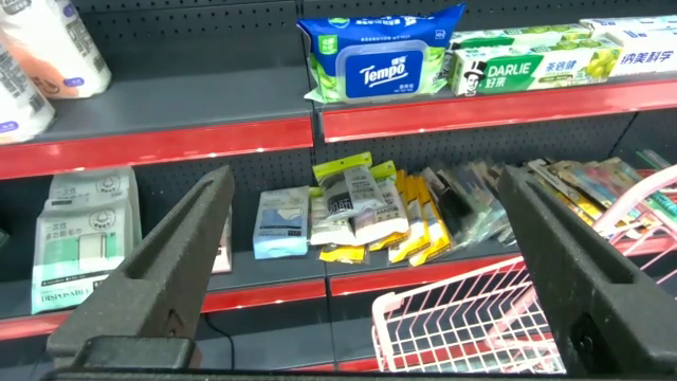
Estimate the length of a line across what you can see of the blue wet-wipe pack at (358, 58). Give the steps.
Actual size ≈ 16.6 cm
Edges: (309, 63), (445, 50)
Apparent size = √((445 − 309)² + (63 − 50)²) = 137 px
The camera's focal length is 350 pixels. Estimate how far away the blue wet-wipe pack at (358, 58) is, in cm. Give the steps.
Distance = focal length × actual size / apparent size = 350 × 16.6 / 137 = 42.4 cm
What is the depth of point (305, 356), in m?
1.01
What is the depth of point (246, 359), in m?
1.01
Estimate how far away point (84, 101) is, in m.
0.50
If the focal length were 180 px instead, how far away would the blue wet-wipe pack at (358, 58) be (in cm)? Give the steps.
Distance = focal length × actual size / apparent size = 180 × 16.6 / 137 = 21.8 cm
